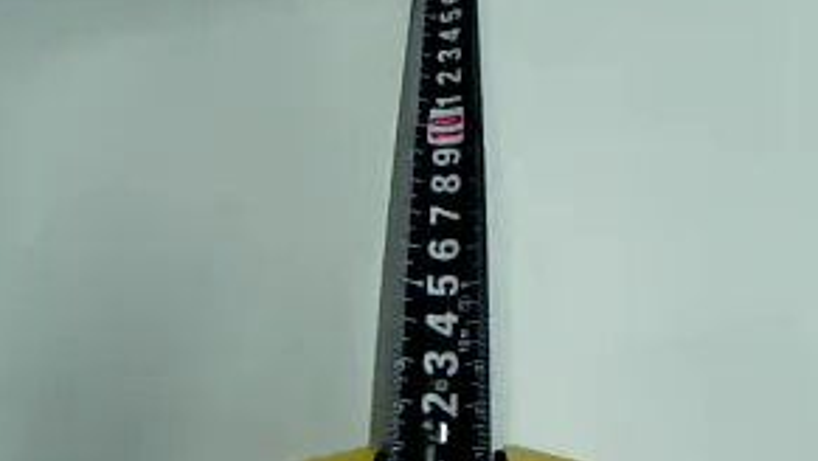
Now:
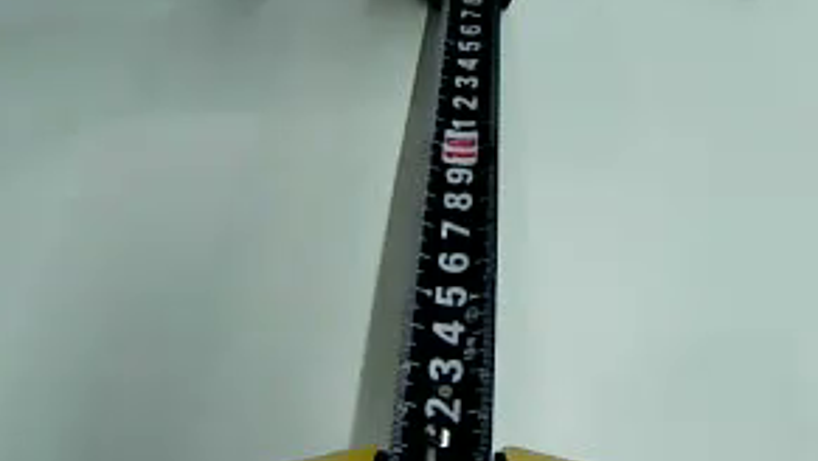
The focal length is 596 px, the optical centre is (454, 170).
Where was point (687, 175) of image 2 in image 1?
[672, 47]
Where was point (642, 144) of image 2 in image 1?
[626, 21]
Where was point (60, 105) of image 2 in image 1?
[59, 20]
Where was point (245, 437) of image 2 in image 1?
[251, 296]
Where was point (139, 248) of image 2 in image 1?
[140, 131]
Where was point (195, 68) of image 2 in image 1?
out of view
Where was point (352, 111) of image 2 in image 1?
out of view
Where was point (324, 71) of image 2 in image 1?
out of view
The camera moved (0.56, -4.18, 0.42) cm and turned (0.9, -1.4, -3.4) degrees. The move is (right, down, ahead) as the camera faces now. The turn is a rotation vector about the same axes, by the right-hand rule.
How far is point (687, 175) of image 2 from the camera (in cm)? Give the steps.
Match in image 1: (672, 47)
Lens distortion: too large to triangulate
Estimated depth: about 21.7 cm
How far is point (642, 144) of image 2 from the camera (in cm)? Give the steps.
Match in image 1: (626, 21)
Lens distortion: too large to triangulate
Estimated depth: about 22.3 cm
